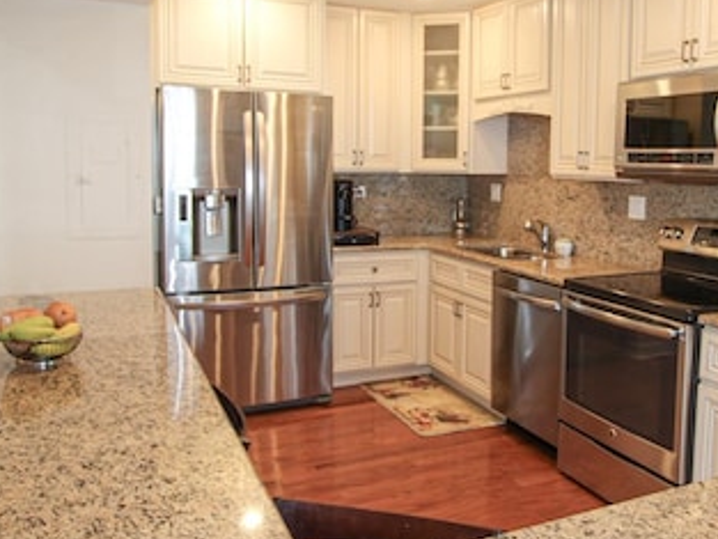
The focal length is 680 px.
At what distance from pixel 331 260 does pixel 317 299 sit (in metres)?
0.23

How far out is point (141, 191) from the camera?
3.28 m

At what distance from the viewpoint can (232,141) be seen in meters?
3.53

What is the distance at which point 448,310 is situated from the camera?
3.95 m

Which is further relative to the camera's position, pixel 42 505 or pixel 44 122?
pixel 44 122

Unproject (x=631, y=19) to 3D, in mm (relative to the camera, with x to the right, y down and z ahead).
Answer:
(1191, -1089, 2761)

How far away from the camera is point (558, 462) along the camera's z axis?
3.02m

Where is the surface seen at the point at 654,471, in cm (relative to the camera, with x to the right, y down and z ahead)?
(109, 73, 243)

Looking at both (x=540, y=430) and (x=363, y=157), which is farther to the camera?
(x=363, y=157)

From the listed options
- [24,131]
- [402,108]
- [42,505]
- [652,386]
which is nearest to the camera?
[42,505]

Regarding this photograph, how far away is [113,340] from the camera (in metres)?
1.94

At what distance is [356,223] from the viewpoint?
454 cm

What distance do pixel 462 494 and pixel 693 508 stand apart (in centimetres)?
213

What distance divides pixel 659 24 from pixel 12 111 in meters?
2.76

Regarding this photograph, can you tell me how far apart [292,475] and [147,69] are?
195 cm

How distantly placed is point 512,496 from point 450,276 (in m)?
1.41

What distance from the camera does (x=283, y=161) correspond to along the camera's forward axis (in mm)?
3639

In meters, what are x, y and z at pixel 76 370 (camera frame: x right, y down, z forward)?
(-0.64, 0.23, 1.67)

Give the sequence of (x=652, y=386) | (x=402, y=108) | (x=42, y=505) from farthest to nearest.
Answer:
(x=402, y=108), (x=652, y=386), (x=42, y=505)

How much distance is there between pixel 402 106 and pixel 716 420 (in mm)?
2699

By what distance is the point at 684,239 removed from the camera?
280 centimetres

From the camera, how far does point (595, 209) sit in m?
3.49

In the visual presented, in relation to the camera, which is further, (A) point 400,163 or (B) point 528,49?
(A) point 400,163
